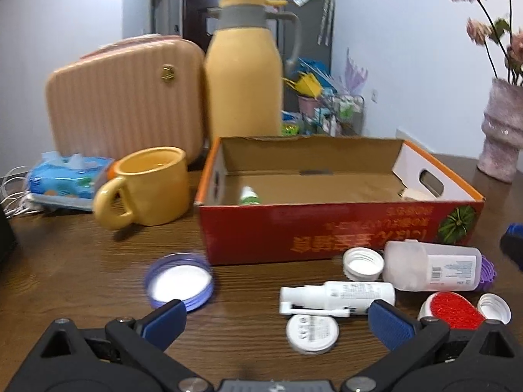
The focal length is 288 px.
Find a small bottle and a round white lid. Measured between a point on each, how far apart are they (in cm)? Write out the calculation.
Small bottle: at (249, 196), depth ~ 35.4 cm
Round white lid: at (312, 334), depth ~ 21.4 cm
Offset in the image plane ~ 13.9 cm
Depth offset = 35.4 - 21.4 = 14.0 cm
Distance = sqrt(offset in the image plane**2 + depth offset**2) = sqrt(13.9**2 + 14.0**2) = 19.7 cm
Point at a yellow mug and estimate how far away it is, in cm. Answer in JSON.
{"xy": [145, 190], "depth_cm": 31.8}
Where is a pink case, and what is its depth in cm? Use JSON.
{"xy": [126, 102], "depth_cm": 39.6}
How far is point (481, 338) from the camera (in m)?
0.07
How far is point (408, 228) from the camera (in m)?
0.28
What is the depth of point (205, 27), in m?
3.55
